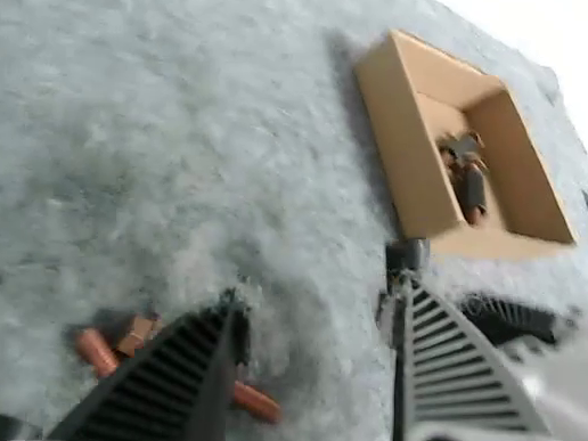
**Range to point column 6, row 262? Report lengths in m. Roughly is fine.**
0.17

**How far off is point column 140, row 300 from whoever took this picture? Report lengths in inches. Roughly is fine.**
8

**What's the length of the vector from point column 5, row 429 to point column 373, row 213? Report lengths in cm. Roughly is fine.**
22

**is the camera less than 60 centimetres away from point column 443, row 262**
yes

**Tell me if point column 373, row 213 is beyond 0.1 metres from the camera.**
yes

